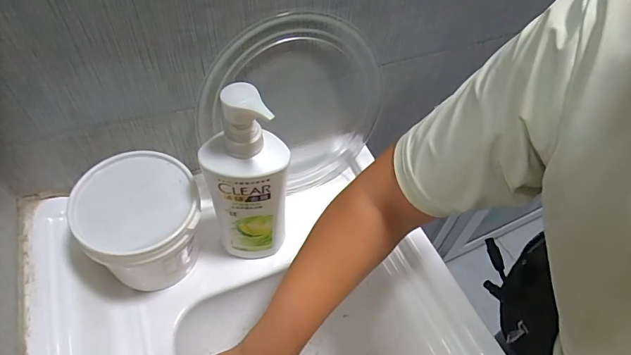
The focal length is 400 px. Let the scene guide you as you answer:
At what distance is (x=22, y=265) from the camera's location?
42.9cm

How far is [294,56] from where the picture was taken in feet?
1.56

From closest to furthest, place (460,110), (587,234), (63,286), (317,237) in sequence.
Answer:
(587,234), (460,110), (317,237), (63,286)

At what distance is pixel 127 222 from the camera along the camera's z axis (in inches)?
15.98

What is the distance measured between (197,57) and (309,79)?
0.15m

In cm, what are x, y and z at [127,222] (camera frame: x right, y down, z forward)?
(-19.1, 4.6, 40.6)

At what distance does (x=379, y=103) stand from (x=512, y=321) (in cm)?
34.4

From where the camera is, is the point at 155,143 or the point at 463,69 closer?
the point at 155,143

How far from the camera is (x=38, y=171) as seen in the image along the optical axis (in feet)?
1.51

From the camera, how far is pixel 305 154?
0.59m

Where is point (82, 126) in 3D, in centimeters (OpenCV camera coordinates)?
(-25.6, -5.6, 44.0)

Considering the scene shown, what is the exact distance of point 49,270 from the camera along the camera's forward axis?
431mm

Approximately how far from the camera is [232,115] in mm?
335

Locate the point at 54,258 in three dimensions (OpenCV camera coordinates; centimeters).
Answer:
(-28.7, 8.9, 44.0)

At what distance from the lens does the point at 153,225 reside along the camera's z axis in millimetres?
406

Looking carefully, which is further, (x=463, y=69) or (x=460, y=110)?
(x=463, y=69)

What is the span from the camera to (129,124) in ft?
1.51

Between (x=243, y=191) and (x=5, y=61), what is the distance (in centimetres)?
24.3

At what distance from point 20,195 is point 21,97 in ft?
0.47

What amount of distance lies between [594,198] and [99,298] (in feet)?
1.55

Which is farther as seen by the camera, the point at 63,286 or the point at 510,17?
the point at 510,17

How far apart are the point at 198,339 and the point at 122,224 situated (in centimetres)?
20.1

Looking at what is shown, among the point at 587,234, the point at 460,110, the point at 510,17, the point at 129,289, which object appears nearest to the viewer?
the point at 587,234
